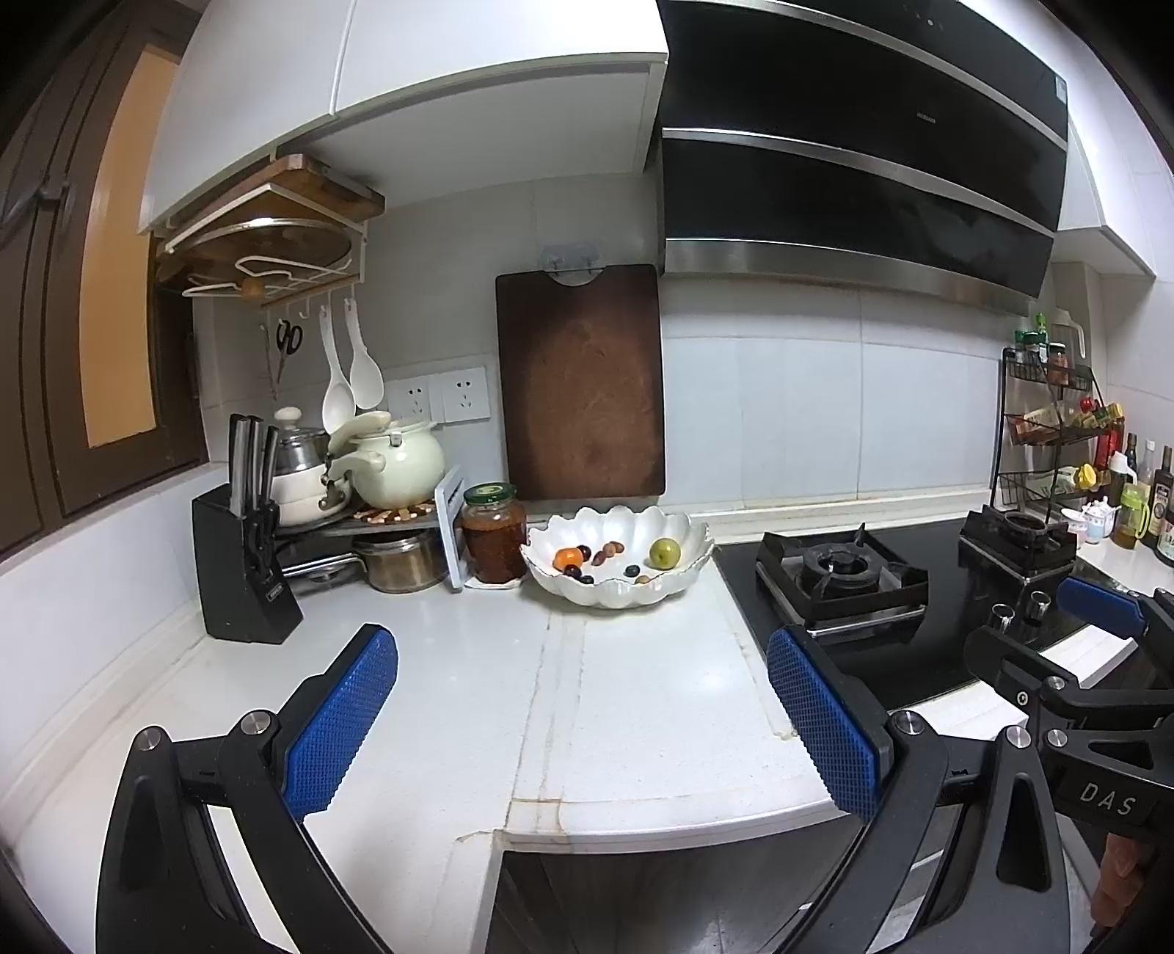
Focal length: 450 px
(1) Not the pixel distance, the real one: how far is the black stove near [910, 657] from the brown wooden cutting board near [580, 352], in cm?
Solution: 65.1
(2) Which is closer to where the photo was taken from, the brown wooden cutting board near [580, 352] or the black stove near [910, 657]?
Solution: black stove
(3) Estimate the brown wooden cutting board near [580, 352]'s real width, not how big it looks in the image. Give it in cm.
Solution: 26.5
